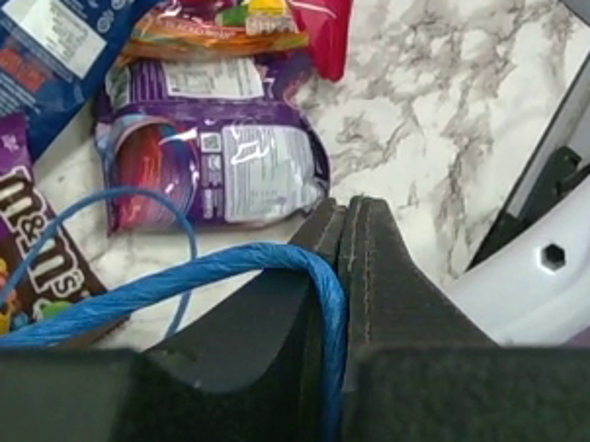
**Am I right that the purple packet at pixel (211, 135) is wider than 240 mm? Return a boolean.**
false

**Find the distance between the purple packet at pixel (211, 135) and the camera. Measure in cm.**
Roughly 44.9 cm.

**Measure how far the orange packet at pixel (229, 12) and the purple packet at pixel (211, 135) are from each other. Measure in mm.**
~76 mm

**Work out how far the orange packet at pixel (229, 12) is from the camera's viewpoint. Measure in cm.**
Roughly 46.5 cm from the viewpoint.

